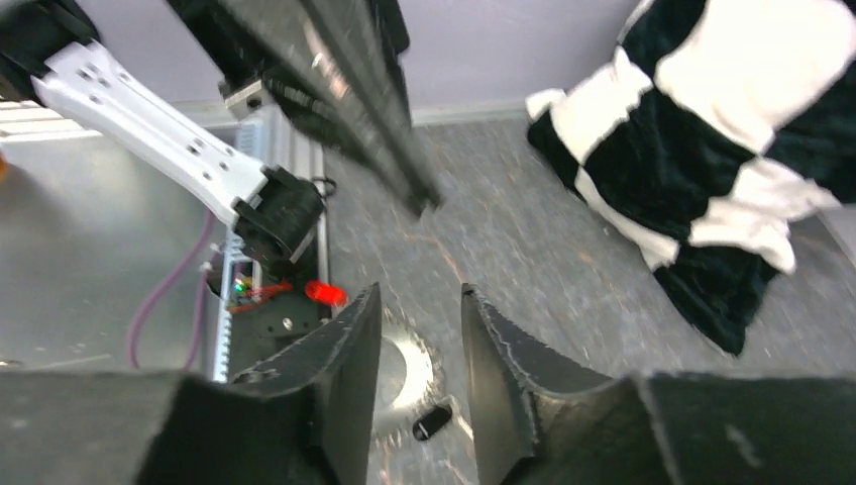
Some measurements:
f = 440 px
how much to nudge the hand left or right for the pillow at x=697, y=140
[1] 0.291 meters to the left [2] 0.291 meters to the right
[2]
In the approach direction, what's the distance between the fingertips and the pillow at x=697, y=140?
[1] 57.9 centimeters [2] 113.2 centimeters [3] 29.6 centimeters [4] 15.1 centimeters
[3]
